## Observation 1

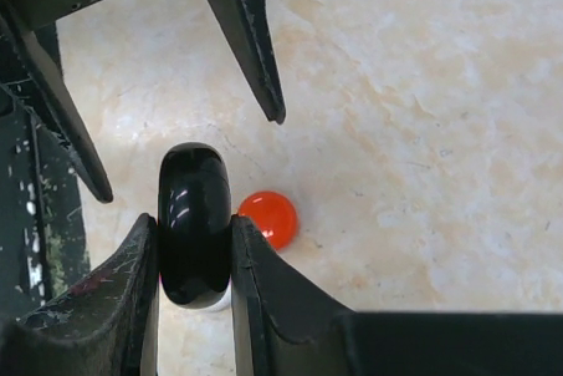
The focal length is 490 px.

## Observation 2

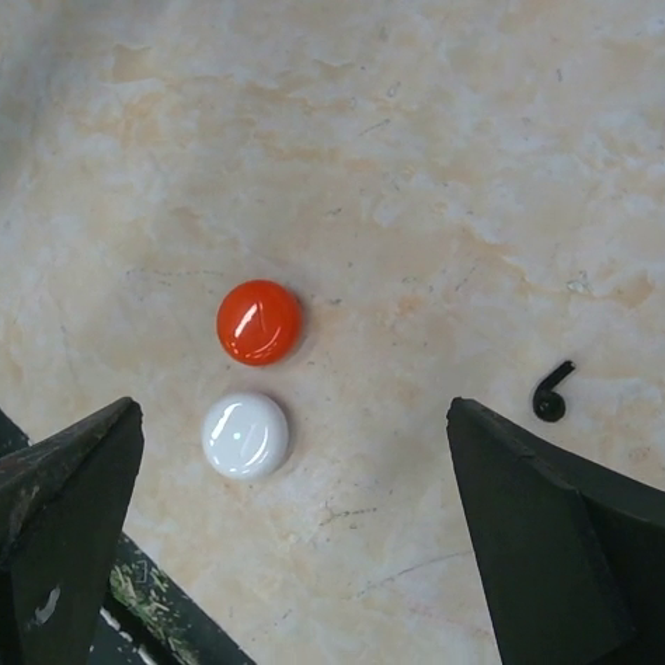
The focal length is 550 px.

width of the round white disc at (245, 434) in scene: 4.9 centimeters
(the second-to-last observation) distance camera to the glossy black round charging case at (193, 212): 12.7 centimeters
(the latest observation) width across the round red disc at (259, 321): 4.9 centimeters
